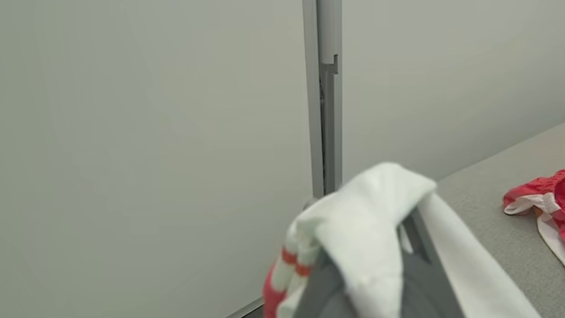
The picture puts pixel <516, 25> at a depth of 994mm.
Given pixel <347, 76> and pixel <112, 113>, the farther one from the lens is pixel <347, 76>.
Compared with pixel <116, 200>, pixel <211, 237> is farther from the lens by 102mm.
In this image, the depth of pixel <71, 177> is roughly 595mm.
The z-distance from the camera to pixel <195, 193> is 696mm.
